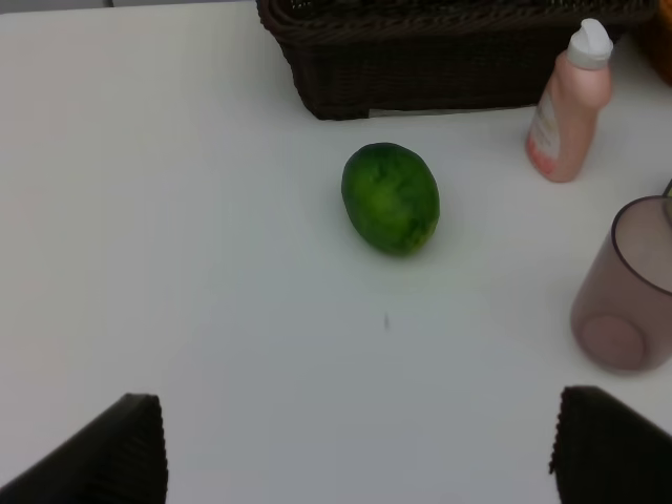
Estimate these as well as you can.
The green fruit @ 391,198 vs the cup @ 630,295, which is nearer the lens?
the cup
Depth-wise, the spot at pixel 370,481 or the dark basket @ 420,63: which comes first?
the spot at pixel 370,481
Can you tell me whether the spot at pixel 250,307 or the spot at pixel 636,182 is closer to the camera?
the spot at pixel 250,307
